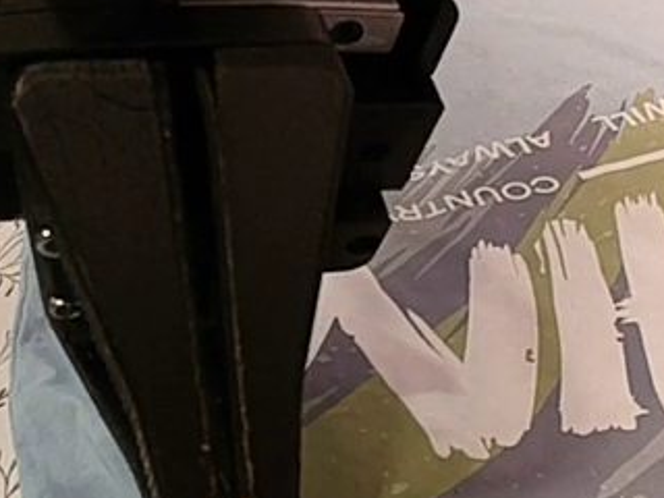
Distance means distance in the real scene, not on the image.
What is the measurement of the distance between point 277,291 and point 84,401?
158 mm

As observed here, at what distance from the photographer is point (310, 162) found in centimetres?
9.2

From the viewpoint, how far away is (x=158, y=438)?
79 mm

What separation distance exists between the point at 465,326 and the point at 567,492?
67 mm

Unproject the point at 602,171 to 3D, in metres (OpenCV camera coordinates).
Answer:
(0.106, -0.031, 0.263)

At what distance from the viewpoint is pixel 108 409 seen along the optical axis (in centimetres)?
11.2

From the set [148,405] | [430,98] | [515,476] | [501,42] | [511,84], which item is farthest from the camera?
[501,42]

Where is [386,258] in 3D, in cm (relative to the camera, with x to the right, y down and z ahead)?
(1.9, 0.3, 25.1)

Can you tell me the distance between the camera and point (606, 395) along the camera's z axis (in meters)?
0.184

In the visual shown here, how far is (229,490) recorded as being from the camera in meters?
0.082

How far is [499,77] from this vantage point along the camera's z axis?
34.1 centimetres

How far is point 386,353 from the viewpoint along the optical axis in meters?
0.215

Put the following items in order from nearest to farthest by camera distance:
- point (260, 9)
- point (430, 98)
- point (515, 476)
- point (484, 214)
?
point (260, 9)
point (430, 98)
point (515, 476)
point (484, 214)

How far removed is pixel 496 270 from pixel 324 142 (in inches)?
5.95

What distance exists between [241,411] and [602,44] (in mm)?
332

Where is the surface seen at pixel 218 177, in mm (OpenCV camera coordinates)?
(-14, -9, 88)

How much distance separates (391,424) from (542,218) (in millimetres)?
101

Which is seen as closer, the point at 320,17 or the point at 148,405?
the point at 148,405

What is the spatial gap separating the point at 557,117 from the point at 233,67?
0.240 m

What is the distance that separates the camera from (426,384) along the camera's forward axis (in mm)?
202

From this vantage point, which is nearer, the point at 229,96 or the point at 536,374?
the point at 229,96

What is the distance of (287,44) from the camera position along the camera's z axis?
98mm

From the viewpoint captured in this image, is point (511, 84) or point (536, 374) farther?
point (511, 84)
